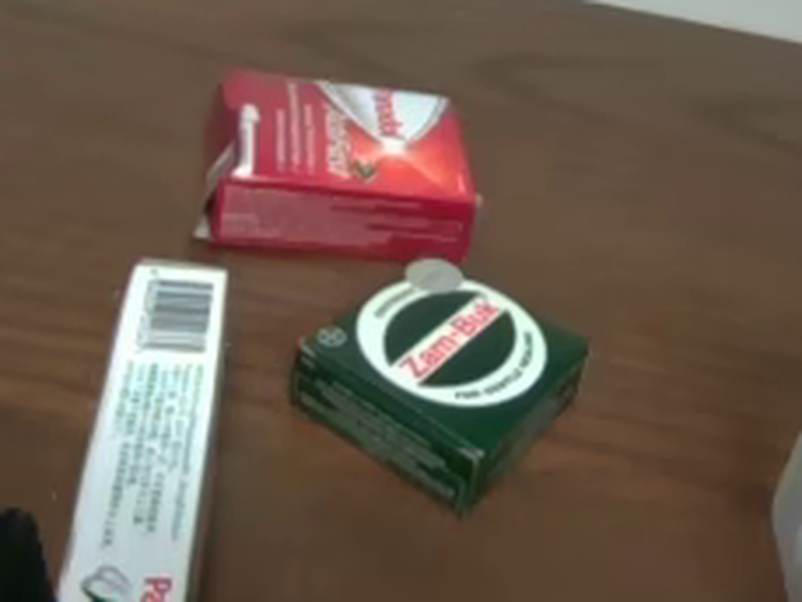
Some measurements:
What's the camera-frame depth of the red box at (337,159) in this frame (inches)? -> about 15.2 in
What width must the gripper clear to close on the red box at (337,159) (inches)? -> about 3.4 in
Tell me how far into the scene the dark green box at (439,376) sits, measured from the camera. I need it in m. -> about 0.319 m
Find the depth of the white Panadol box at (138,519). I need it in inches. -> about 8.9 in
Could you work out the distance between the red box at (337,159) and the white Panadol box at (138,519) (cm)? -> about 17.5 cm
